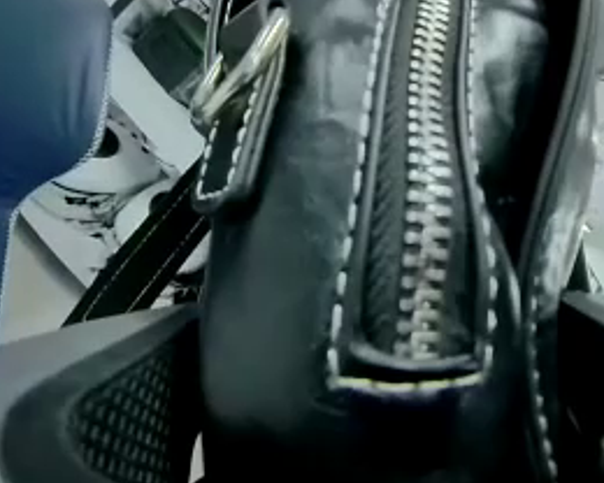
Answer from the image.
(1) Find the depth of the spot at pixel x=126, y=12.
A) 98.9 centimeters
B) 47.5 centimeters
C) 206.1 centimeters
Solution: A)
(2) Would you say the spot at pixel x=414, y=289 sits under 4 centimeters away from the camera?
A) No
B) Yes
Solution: A)
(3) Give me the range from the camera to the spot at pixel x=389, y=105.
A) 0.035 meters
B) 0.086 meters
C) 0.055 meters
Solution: B)
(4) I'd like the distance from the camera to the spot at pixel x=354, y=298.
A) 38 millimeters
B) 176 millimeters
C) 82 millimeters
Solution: C)
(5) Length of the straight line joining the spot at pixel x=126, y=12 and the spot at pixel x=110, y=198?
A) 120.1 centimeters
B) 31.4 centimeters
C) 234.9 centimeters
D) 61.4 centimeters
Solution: D)
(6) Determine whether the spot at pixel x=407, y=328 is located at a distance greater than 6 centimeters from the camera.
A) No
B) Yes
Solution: B)
